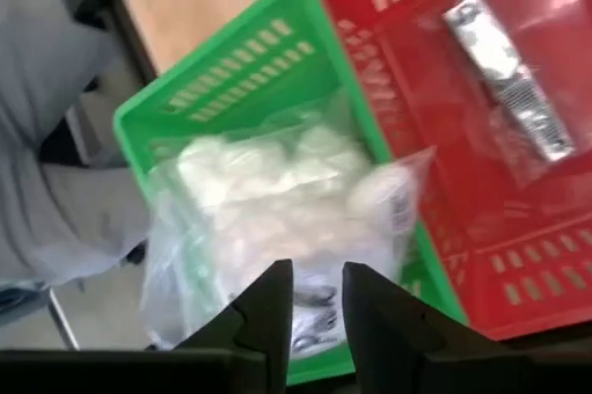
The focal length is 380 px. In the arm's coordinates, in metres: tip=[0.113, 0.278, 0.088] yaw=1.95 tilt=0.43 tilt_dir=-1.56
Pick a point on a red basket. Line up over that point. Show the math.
Red basket: at (542, 246)
Where the gripper would land: (348, 240)
Offset right in the picture ≈ 0.074 m
Offset up in the picture ≈ -0.008 m
Picture right, in the arm's axes = (cos(yaw), sin(yaw)) = (cos(1.95), sin(1.95)) = (-0.370, 0.929)
Picture up, in the arm's axes = (-sin(yaw), cos(yaw)) = (-0.929, -0.370)
Move = offset right × picture right + offset up × picture up = 0.074 × (-0.370, 0.929) + (-0.008) × (-0.929, -0.370) = (-0.020, 0.072) m
Target = tip + move = (0.113, 0.278) + (-0.020, 0.072) = (0.093, 0.350) m
Distance to move = √((-0.020)² + 0.072²) = 0.075 m
Lined up before the move (within 0.02 m)? 0.075 ≥ 0.02, so no
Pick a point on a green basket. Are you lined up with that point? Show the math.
Green basket: at (270, 66)
Where the gripper would land: (348, 240)
Offset right in the picture ≈ -0.049 m
Offset up in the picture ≈ 0.070 m
Picture right, in the arm's axes = (cos(yaw), sin(yaw)) = (cos(1.95), sin(1.95)) = (-0.370, 0.929)
Picture up, in the arm's axes = (-sin(yaw), cos(yaw)) = (-0.929, -0.370)
Move = offset right × picture right + offset up × picture up = -0.049 × (-0.370, 0.929) + 0.070 × (-0.929, -0.370) = (-0.047, -0.071) m
Target = tip + move = (0.113, 0.278) + (-0.047, -0.071) = (0.066, 0.207) m
Distance to move = √((-0.047)² + (-0.071)²) = 0.085 m
Lined up (within 0.02 m)? 0.085 ≥ 0.02, so no
